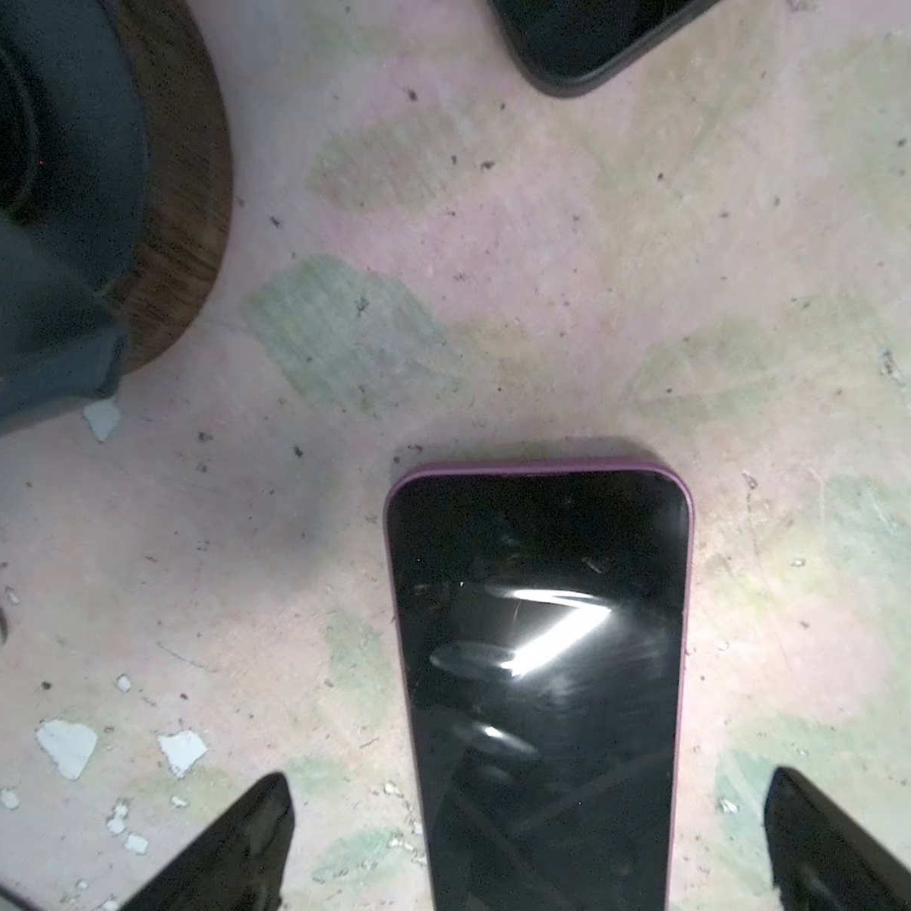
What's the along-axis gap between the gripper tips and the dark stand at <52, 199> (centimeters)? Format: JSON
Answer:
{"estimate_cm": 4.6}
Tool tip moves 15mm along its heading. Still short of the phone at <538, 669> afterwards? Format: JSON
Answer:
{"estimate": true}
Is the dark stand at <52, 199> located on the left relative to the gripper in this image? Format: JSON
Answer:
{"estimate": true}
